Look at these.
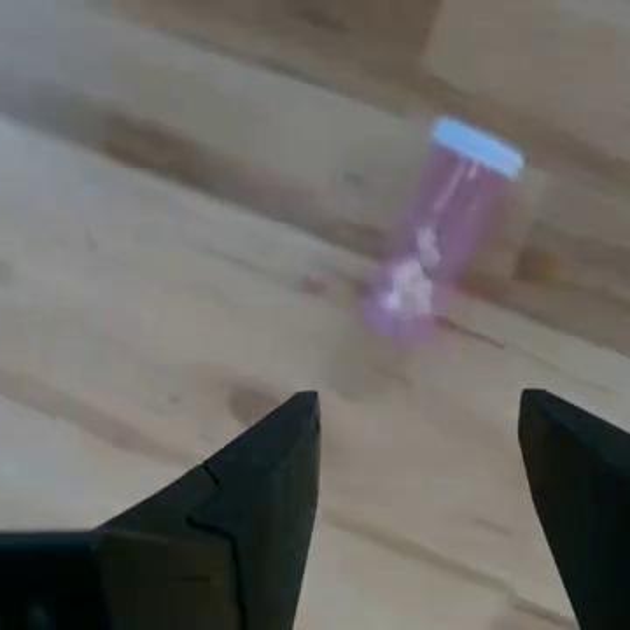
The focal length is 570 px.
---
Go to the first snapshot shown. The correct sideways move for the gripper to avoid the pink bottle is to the left.
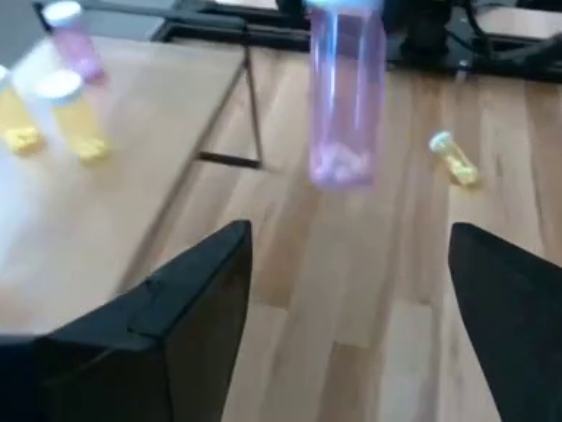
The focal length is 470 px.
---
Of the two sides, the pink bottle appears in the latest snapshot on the left.
